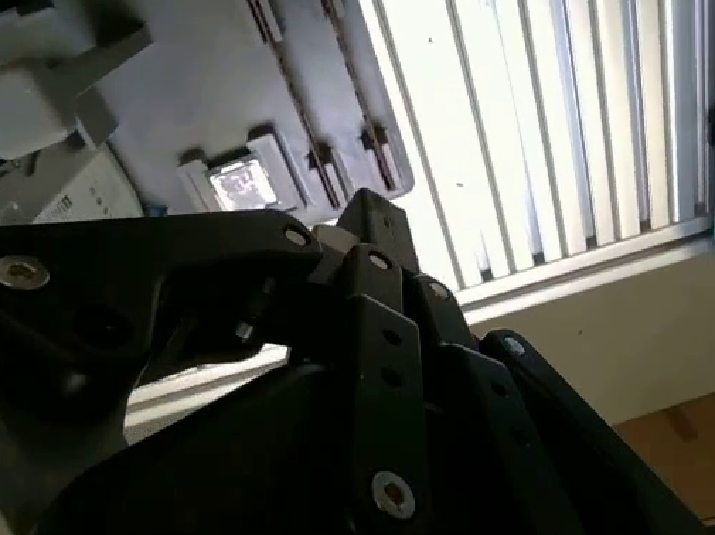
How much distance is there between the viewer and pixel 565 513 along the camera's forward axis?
0.072 m

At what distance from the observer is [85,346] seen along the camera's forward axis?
0.223ft

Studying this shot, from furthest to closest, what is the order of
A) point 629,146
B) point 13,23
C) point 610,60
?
point 629,146
point 610,60
point 13,23

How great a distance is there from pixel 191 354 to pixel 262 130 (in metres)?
0.263

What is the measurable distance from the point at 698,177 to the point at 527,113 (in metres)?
0.139

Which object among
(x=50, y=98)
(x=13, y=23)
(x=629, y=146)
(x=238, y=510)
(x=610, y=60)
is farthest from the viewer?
(x=629, y=146)

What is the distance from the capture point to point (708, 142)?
365mm

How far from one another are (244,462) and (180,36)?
0.970ft

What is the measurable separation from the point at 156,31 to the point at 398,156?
0.157 m

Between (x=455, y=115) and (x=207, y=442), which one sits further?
(x=455, y=115)

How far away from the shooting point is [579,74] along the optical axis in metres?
0.340

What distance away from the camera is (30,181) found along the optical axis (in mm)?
260

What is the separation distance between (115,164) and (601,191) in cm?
32.1

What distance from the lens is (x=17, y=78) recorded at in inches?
7.30

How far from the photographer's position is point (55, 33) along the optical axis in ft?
0.992

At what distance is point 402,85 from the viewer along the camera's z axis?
337 mm

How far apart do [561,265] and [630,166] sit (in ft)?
0.281

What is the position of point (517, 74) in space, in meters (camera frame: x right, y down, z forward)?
(0.098, -0.119, 0.338)

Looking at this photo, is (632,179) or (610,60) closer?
(610,60)

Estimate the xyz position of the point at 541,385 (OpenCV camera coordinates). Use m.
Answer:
(0.034, 0.022, 0.106)

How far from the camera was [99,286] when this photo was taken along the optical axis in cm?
7.6

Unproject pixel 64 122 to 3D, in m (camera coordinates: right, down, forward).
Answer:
(-0.106, -0.053, 0.198)

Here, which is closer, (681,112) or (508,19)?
(508,19)
